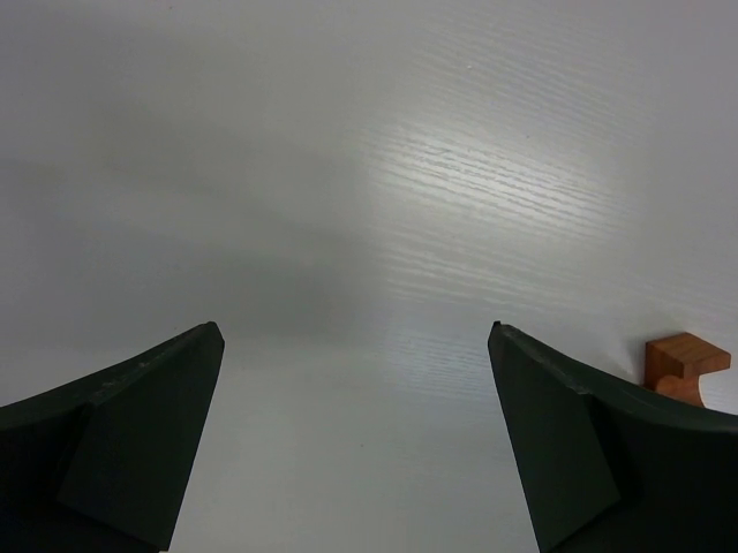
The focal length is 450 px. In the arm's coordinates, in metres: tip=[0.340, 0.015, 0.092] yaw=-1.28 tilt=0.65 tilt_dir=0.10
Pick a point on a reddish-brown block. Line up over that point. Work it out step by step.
Reddish-brown block: at (683, 356)
Spot straight below the gripper: (335, 274)
Gap right in the image ≈ 0.192 m
Gap up in the image ≈ -0.051 m
Image right, in the arm's axes = (cos(yaw), sin(yaw)) = (cos(-1.28), sin(-1.28)) = (0.287, -0.958)
Image up, in the arm's axes = (-sin(yaw), cos(yaw)) = (0.958, 0.287)
Move = gap right * image right + gap up * image up = 0.192 * (0.287, -0.958) + (-0.051) * (0.958, 0.287) = (0.006, -0.199) m
Target = tip + move = (0.340, 0.015) + (0.006, -0.199) = (0.346, -0.184) m
Length of the move = sqrt(0.006^2 + (-0.199)^2) = 0.199 m
Already lined up (within 0.02 m)? 0.199 >= 0.02, so no
